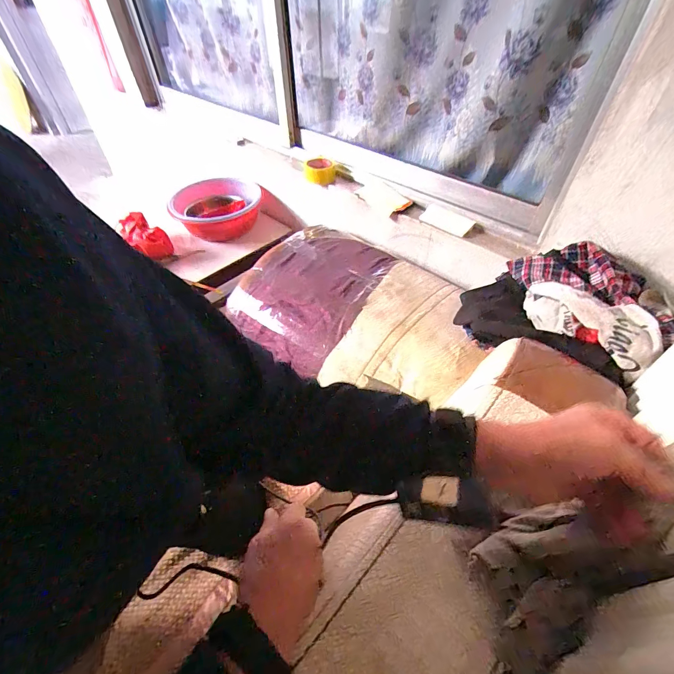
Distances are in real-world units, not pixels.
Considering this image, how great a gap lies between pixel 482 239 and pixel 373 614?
848 millimetres

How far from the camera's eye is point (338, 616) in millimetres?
325

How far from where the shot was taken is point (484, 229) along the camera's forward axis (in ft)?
2.925

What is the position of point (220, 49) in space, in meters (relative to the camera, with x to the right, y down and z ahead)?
(-0.448, -1.110, 1.347)

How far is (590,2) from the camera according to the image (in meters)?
0.613

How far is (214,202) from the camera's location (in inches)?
54.69

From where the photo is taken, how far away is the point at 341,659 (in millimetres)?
304

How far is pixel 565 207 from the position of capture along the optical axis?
70.1 cm

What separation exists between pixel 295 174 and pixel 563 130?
0.774 m

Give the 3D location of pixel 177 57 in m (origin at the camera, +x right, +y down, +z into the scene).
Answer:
(-0.707, -1.241, 1.553)

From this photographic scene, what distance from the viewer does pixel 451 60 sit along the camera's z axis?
82.7 cm

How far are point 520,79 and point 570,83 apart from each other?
0.097 meters

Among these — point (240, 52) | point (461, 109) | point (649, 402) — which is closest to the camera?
point (649, 402)

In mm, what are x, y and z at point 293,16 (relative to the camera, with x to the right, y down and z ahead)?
(-129, -958, 1044)

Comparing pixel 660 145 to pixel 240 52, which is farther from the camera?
pixel 240 52

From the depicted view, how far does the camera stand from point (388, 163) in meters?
1.064

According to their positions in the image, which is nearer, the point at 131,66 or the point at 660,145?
the point at 660,145

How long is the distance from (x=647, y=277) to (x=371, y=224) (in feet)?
2.512

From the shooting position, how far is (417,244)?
39.74 inches

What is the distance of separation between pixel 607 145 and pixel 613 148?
0.011m

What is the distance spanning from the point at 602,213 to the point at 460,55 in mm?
494

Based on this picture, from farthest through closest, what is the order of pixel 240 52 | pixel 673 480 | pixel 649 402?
pixel 240 52
pixel 649 402
pixel 673 480

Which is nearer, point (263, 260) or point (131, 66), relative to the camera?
point (263, 260)
